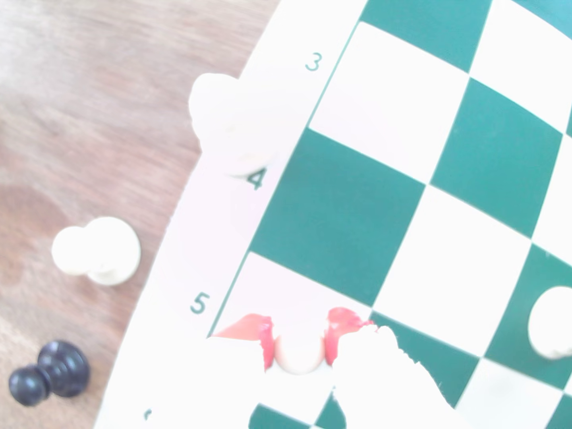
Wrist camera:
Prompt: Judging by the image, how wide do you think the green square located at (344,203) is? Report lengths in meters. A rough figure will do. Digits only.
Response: 0.04

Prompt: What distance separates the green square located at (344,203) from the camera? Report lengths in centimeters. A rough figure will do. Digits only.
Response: 13

